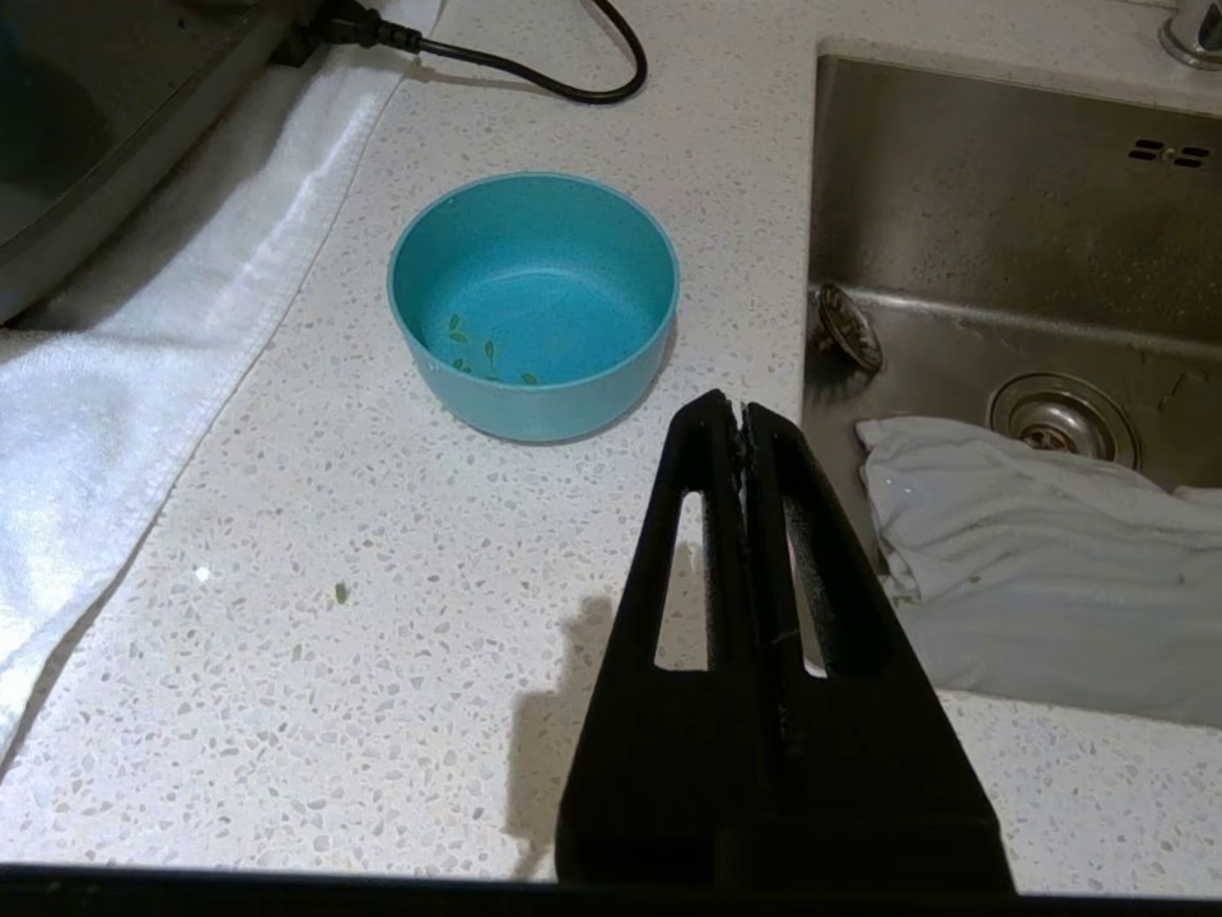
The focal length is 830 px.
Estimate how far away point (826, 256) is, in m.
0.646
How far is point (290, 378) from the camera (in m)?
0.345
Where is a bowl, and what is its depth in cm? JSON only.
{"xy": [533, 263], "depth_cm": 36.8}
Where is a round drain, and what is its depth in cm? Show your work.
Location: (1054, 412)
Endpoints: (991, 400), (1132, 428)
Span in the image = sqrt((1132 - 991)^2 + (428 - 400)^2) = 144 px
True span: about 11.3 cm
Depth = focal length * true span / span in the image = 830 * 11.3 / 144 = 65.1 cm
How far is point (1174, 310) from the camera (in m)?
0.651
